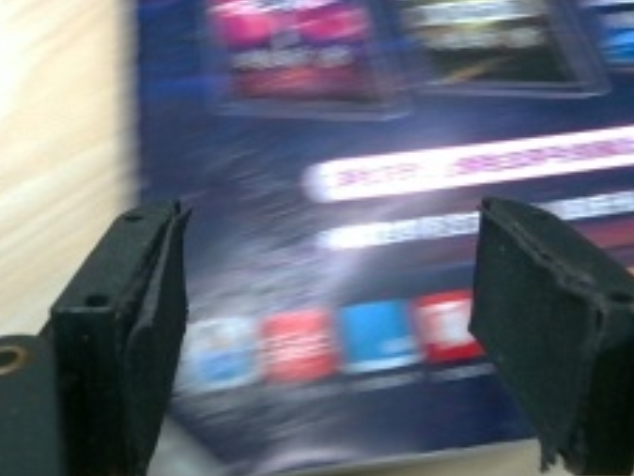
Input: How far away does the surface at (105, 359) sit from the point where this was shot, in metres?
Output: 0.067 metres
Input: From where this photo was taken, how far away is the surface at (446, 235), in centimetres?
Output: 13.0 centimetres
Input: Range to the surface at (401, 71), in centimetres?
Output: 15.5 centimetres
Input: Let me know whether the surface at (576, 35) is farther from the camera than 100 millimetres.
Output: yes
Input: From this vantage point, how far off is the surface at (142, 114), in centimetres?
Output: 15.0 centimetres
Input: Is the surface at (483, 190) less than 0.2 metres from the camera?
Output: yes
